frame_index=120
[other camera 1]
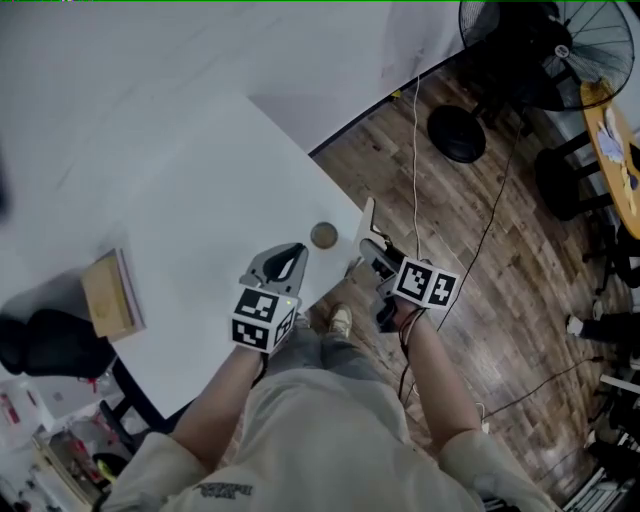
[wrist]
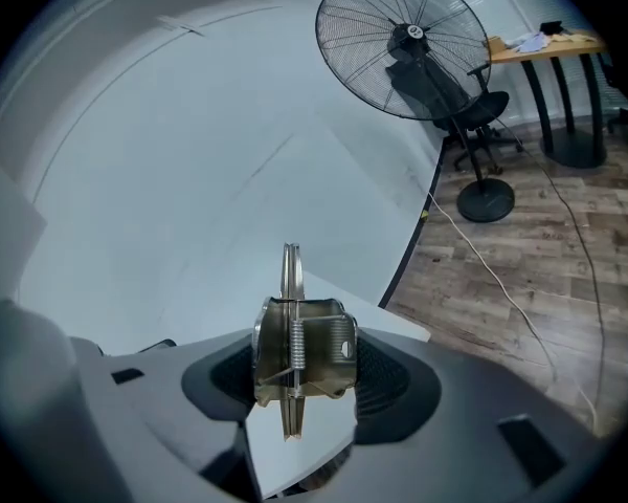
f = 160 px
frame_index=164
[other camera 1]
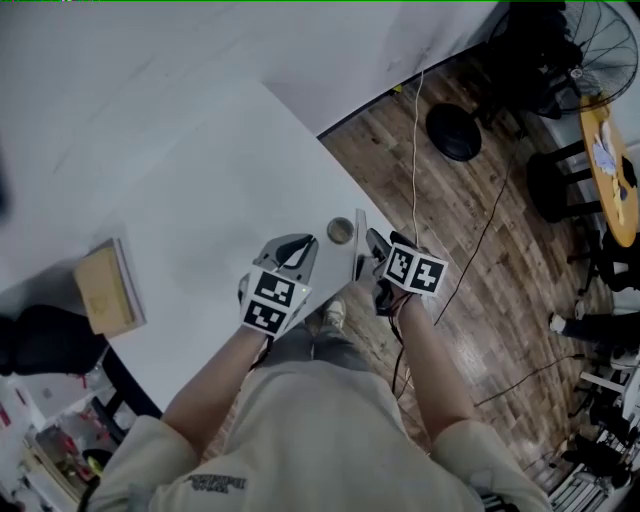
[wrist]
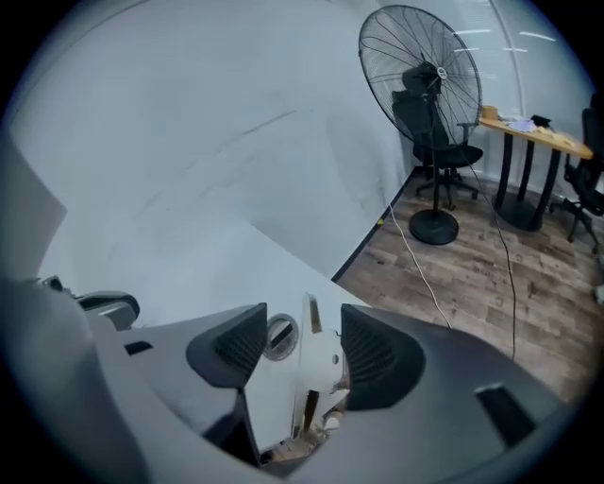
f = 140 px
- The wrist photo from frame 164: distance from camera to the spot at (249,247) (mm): 455
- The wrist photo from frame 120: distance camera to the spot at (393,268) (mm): 1006
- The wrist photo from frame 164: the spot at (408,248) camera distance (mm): 1024
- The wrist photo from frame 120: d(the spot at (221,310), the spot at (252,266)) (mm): 235
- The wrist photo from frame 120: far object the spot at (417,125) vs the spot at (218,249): spot at (417,125)
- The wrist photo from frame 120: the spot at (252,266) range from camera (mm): 640
